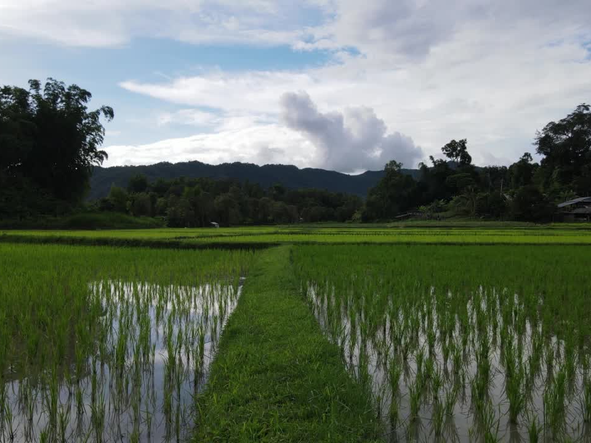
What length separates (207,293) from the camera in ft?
19.1

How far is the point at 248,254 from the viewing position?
34.4 feet

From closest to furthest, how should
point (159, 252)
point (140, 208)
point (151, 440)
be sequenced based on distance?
point (151, 440)
point (159, 252)
point (140, 208)

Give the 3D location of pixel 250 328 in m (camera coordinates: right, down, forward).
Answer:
(-0.41, 0.98, 3.79)

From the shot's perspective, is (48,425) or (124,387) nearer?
(48,425)

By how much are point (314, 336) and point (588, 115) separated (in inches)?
2403

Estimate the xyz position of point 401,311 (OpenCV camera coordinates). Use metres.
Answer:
(1.24, 1.06, 4.92)

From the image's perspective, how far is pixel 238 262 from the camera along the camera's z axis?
8807mm

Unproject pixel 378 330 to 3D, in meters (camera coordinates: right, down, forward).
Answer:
(0.83, 1.08, 4.15)

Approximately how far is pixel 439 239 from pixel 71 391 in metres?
13.0

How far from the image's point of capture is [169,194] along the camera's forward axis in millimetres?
55973

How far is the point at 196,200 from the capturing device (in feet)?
133

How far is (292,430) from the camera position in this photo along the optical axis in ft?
7.03

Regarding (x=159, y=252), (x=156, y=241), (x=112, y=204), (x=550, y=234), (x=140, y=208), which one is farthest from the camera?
(x=140, y=208)

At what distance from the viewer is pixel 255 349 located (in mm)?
3226

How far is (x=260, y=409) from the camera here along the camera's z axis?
230cm

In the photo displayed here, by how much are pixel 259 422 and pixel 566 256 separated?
9.00 metres

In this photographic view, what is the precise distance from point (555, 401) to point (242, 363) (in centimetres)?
195

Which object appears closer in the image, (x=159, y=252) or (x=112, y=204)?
(x=159, y=252)

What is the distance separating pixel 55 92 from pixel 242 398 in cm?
3160

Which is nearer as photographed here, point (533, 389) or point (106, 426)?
point (106, 426)

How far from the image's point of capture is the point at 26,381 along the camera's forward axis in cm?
269

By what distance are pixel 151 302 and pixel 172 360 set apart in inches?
98.8
